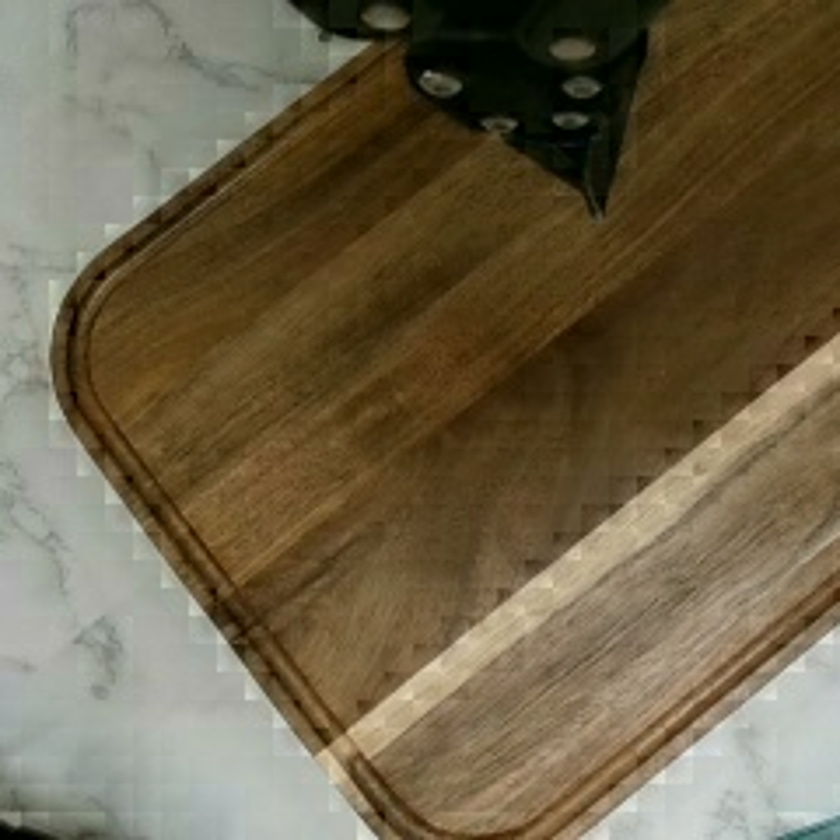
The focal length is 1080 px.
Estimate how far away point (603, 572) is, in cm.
43.8
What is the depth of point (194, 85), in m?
0.482
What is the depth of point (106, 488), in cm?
46.0
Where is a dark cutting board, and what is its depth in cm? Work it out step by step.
Pixel: (498, 456)
Edge pixels: (365, 56), (826, 632)
Apparent size = √((826 − 365)² + (632 − 56)²) = 738 px
Real size ≈ 31.5 cm
Distance from the camera = focal length × real size / apparent size = 1080 × 31.5 / 738 = 46.1 cm
